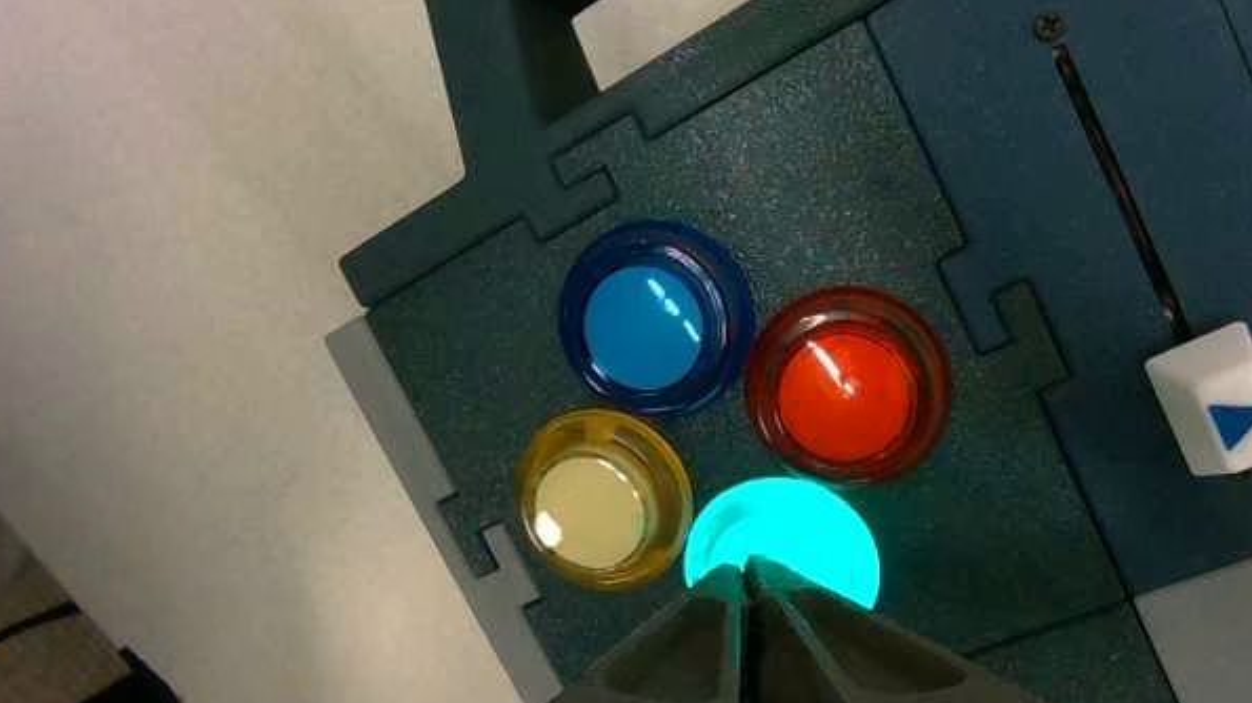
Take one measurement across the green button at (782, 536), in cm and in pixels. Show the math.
Actual size ≈ 3.1 cm
Edges: (693, 524), (877, 549)
Apparent size = √((877 − 693)² + (549 − 524)²) = 186 px
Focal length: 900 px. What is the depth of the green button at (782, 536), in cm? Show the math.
Distance from the camera = focal length × actual size ÷ apparent size = 900 × 3.1 ÷ 186 = 15.0 cm
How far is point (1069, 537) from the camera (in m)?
0.142
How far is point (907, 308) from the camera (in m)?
0.139
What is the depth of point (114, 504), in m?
0.301
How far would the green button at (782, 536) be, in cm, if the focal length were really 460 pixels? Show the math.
Distance from the camera = focal length × actual size ÷ apparent size = 460 × 3.1 ÷ 186 = 7.7 cm
